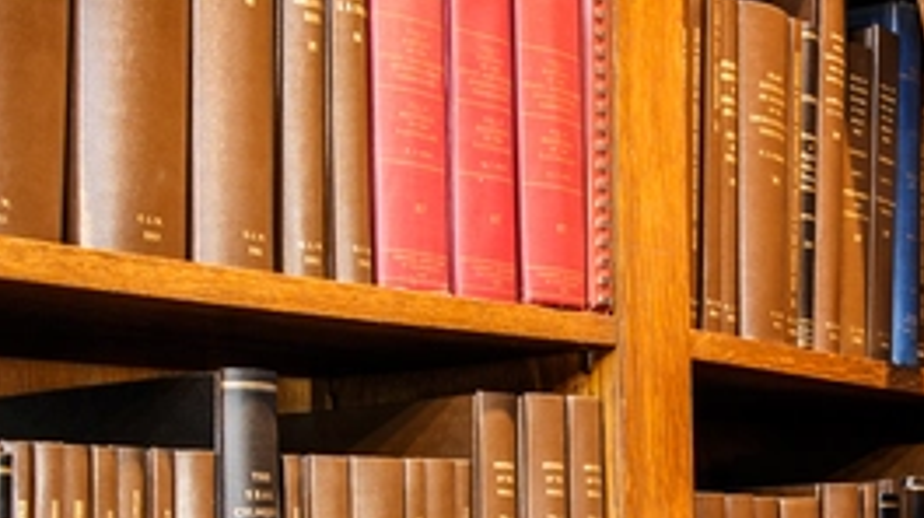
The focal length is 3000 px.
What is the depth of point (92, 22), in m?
1.679
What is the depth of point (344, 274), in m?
1.794
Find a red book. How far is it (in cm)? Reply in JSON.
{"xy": [407, 47], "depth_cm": 182.3}
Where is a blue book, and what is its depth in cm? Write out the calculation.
Pixel: (904, 169)
Edge pixels: (897, 1), (908, 365)
Apparent size = sqrt((908 - 897)**2 + (365 - 1)**2) = 364 px
Physical size ~ 27.1 cm
Distance from the camera = focal length * physical size / apparent size = 3000 * 27.1 / 364 = 223.4 cm
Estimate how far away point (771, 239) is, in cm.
207.9
